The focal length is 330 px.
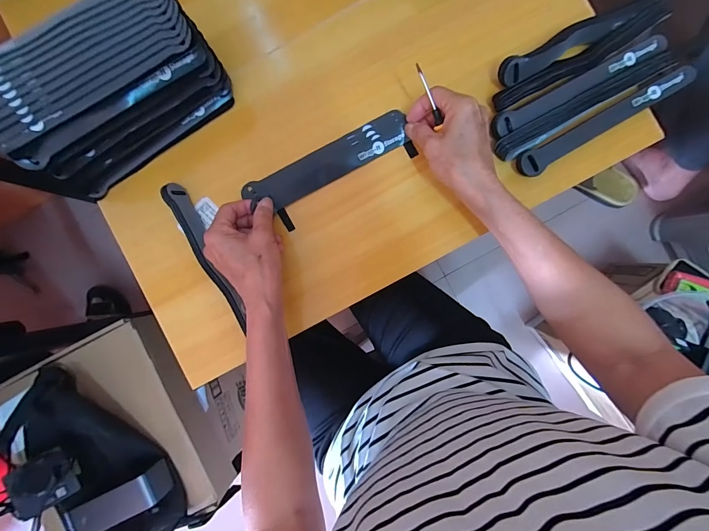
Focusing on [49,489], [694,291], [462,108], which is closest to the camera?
[462,108]

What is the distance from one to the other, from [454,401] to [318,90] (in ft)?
1.230

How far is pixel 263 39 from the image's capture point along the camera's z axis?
0.392 metres

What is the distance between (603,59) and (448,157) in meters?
0.218

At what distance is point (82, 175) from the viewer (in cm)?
35.7

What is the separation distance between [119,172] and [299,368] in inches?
13.57

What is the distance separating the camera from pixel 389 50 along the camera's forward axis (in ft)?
1.242

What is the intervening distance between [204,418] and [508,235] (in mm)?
593

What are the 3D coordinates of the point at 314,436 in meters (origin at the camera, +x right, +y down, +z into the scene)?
(-0.057, 0.246, 0.481)

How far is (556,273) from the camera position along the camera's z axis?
297mm

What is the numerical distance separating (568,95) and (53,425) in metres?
0.822

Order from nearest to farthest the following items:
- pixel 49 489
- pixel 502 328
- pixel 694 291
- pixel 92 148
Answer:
pixel 92 148 < pixel 49 489 < pixel 694 291 < pixel 502 328

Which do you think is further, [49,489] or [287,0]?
[49,489]

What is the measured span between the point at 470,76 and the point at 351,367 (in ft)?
1.471

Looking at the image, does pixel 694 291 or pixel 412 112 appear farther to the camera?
pixel 694 291

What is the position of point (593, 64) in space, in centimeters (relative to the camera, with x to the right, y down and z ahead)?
(25.4, -21.4, 35.2)

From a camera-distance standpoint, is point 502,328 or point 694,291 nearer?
point 694,291

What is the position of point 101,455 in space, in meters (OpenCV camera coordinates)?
(-0.385, 0.289, 0.514)

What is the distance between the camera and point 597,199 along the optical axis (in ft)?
2.692

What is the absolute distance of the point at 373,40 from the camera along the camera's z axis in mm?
380

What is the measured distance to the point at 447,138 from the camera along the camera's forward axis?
312 mm

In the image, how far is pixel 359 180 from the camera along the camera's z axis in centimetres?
37.5

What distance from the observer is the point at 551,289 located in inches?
12.07
